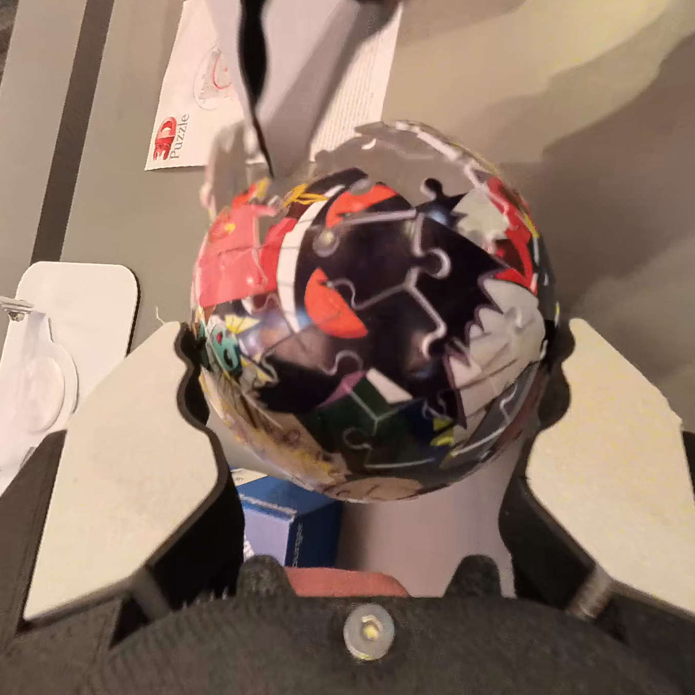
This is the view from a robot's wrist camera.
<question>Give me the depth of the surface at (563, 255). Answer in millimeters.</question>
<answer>191 mm</answer>
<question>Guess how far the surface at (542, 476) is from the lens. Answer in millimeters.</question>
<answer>70 mm</answer>
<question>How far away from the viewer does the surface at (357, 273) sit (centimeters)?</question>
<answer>9.6 cm</answer>
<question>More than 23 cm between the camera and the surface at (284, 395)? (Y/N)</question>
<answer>N</answer>
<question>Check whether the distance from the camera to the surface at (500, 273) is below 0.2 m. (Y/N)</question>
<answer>Y</answer>
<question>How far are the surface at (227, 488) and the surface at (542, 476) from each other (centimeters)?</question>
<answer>5.5 cm</answer>
